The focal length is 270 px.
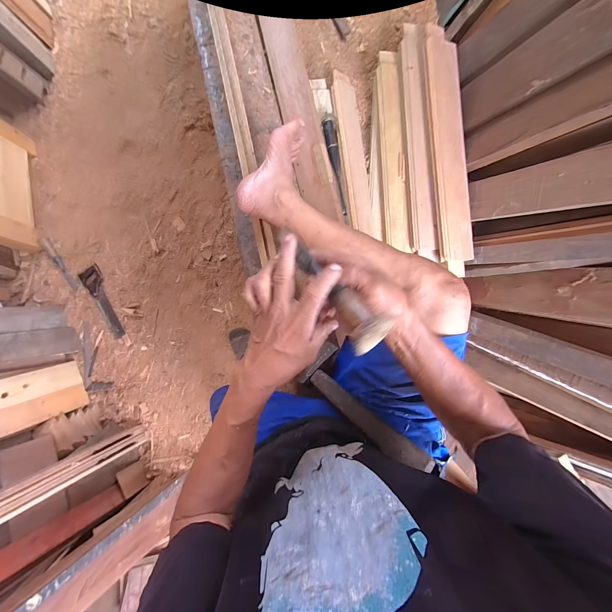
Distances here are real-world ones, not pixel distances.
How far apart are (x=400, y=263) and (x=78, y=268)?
4.512 ft

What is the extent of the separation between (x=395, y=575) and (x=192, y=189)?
1496 millimetres

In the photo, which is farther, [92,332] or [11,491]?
[92,332]

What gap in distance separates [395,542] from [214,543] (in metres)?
0.201

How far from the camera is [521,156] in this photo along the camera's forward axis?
2.189 ft

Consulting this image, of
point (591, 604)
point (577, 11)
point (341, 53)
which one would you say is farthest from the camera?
point (341, 53)

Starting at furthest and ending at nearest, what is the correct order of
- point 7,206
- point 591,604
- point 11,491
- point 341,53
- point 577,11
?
1. point 7,206
2. point 341,53
3. point 11,491
4. point 577,11
5. point 591,604

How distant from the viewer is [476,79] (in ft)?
2.415

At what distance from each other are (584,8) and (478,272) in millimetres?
573

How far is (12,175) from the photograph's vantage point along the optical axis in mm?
1186

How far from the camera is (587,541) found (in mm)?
192

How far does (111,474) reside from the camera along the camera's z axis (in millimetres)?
1083

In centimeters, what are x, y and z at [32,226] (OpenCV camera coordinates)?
(-124.8, -36.4, 121.6)

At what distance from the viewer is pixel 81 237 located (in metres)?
1.221

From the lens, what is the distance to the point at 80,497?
965 millimetres

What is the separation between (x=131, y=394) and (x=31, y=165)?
1.177 meters

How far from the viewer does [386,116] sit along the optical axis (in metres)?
0.795

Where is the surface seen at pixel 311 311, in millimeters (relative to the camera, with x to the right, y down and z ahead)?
(7, 6, 297)

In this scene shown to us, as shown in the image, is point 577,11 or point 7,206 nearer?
point 577,11

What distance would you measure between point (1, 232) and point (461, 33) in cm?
182.6

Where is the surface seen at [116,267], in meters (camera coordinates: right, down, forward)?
(-0.858, -0.176, 1.204)

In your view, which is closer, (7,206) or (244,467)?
(244,467)

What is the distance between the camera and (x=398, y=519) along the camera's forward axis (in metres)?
0.251
